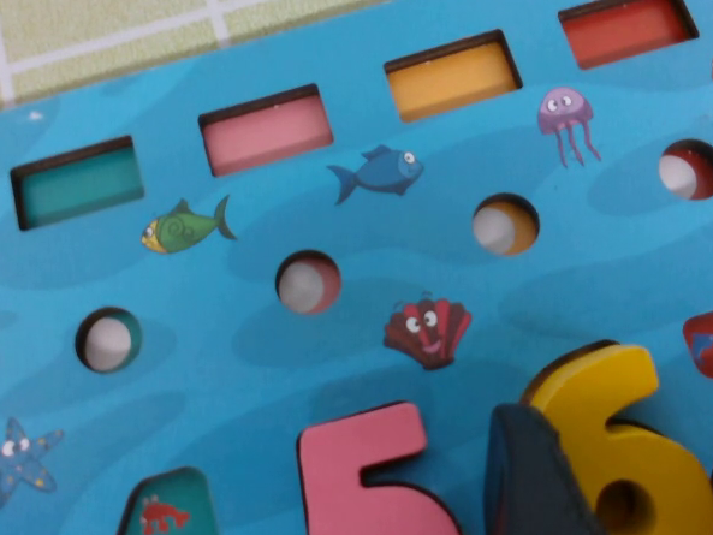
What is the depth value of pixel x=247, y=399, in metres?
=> about 0.141 metres
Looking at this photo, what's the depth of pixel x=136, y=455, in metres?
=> about 0.139 metres
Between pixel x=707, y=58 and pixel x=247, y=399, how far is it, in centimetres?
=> about 12.0 centimetres
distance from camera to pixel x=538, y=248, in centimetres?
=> about 14.7 centimetres
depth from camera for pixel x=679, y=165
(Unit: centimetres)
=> about 15.5 centimetres
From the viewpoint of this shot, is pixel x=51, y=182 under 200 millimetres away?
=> yes
